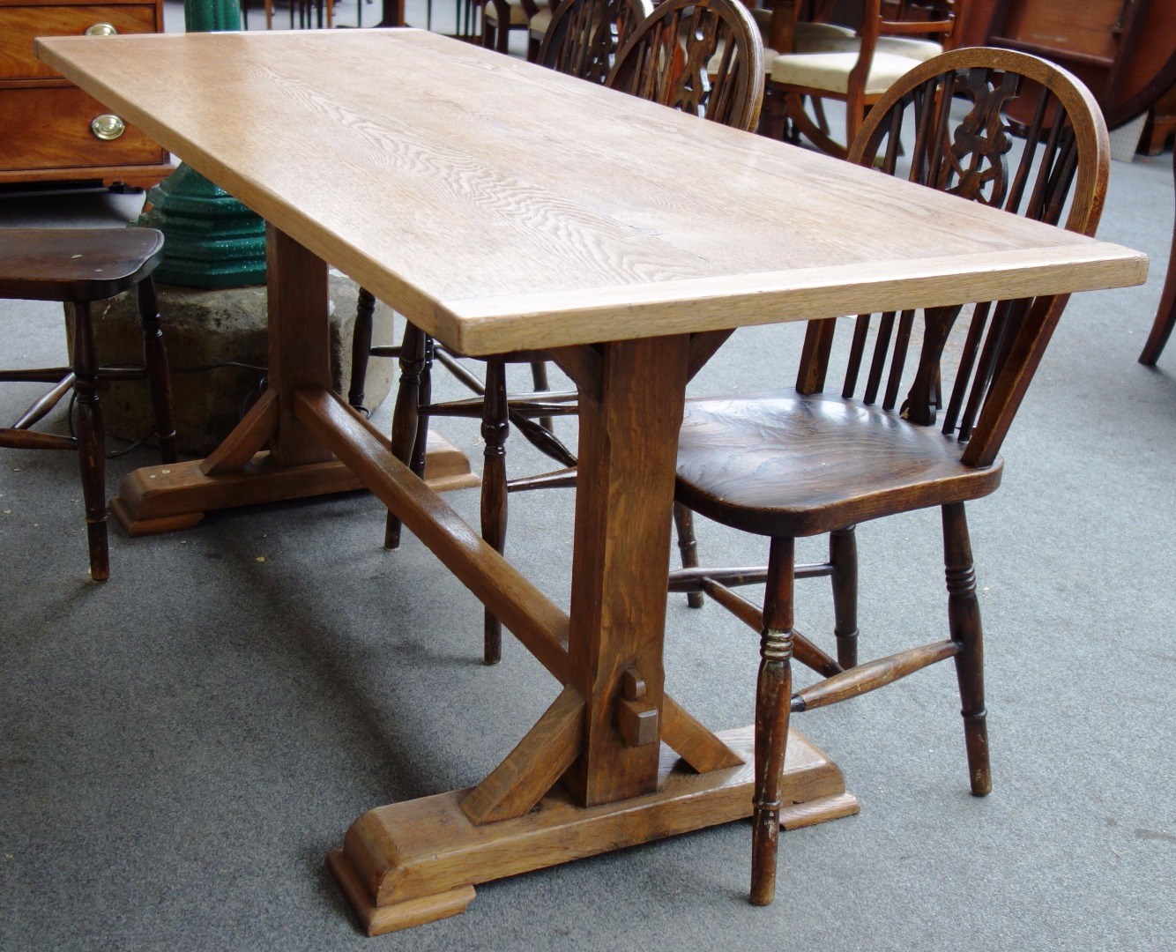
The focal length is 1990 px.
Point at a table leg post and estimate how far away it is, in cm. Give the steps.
Pixel: (623, 554)
Edges: (606, 800), (637, 342)
Size in the image = sqrt((637 - 606)^2 + (800 - 342)^2) = 459 px
Physical size ≈ 47.6 cm
Depth = focal length * physical size / size in the image = 1990 * 47.6 / 459 = 206.4 cm
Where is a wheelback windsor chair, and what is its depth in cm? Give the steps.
Pixel: (894, 407)
Edges: (753, 901), (1023, 55)
Size in the image = sqrt((1023 - 753)^2 + (901 - 55)^2) = 888 px
Physical size ≈ 99.6 cm
Depth = focal length * physical size / size in the image = 1990 * 99.6 / 888 = 223.2 cm
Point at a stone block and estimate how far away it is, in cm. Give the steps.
Pixel: (218, 345)
Edges: (102, 363), (391, 333)
Size in the image = sqrt((391 - 102)^2 + (363 - 333)^2) = 291 px
Physical size ≈ 45.6 cm
Depth = focal length * physical size / size in the image = 1990 * 45.6 / 291 = 311.8 cm
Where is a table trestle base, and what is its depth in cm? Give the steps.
Pixel: (559, 831)
Edges: (338, 878), (841, 775)
Size in the image = sqrt((841 - 338)^2 + (878 - 775)^2) = 513 px
Physical size ≈ 55.4 cm
Depth = focal length * physical size / size in the image = 1990 * 55.4 / 513 = 214.9 cm
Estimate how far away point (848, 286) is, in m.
1.79
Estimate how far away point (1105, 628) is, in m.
2.77
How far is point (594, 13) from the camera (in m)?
2.99
